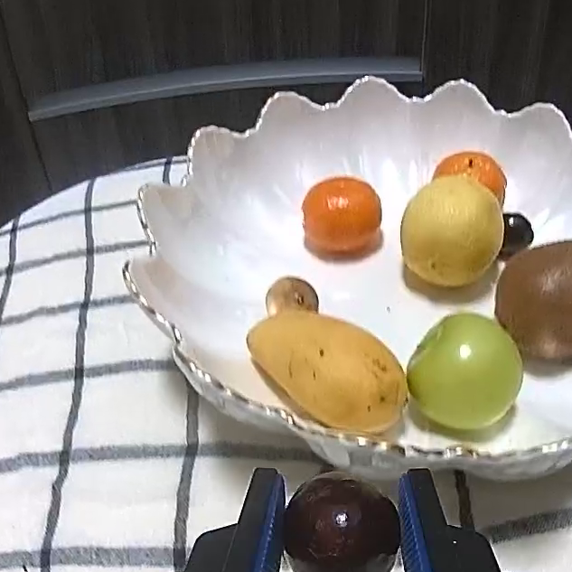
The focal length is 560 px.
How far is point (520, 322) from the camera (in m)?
0.245
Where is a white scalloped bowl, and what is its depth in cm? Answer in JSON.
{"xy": [223, 233], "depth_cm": 30.1}
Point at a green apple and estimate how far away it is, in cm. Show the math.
Location: (464, 371)
Endpoints: (425, 414), (506, 333)
Apparent span = √((506 − 425)² + (414 − 333)²) = 115 px
Physical span ≈ 4.7 cm
Depth = focal length × physical span ÷ apparent span = 560 × 4.7 ÷ 115 = 22.9 cm
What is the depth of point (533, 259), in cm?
24.7
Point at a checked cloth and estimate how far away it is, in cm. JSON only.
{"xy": [53, 465], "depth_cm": 23.3}
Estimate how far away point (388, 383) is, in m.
0.211
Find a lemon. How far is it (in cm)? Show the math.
Location: (454, 217)
Endpoints: (452, 175), (452, 286)
Apparent span = 286 − 175 = 111 px
Physical span ≈ 5.7 cm
Depth = focal length × physical span ÷ apparent span = 560 × 5.7 ÷ 111 = 28.8 cm
